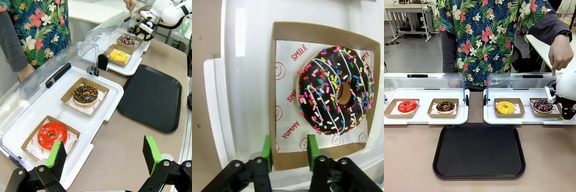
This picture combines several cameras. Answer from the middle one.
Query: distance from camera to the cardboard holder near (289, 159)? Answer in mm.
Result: 155 mm
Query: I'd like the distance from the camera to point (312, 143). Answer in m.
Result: 0.122 m
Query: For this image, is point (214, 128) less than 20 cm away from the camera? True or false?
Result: True
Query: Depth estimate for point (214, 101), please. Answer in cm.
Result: 11.4 cm
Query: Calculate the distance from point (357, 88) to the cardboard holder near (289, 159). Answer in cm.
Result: 10.9 cm
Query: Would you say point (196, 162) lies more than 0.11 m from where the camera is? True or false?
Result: True
